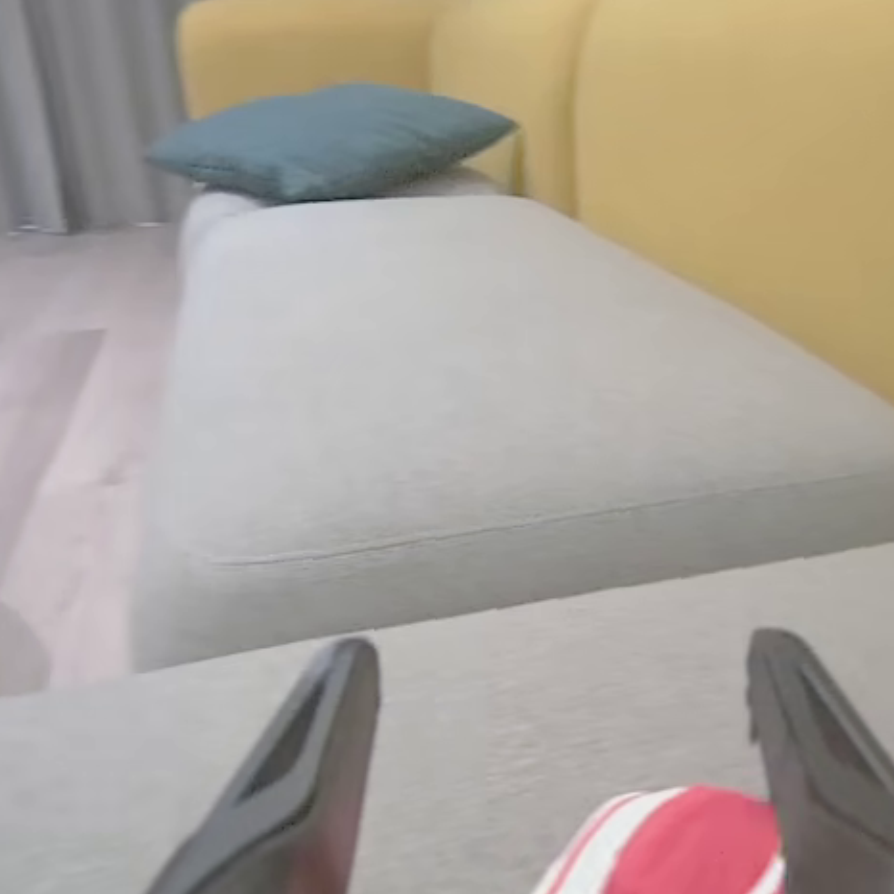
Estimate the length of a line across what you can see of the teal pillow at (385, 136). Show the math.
Physical size: about 64.9 cm
Edge pixels: (153, 162), (513, 122)
Size in the image = sqrt((513 - 153)^2 + (162 - 122)^2) = 362 px
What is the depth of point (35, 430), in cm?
164.6
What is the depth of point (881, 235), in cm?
77.1
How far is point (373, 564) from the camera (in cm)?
55.1
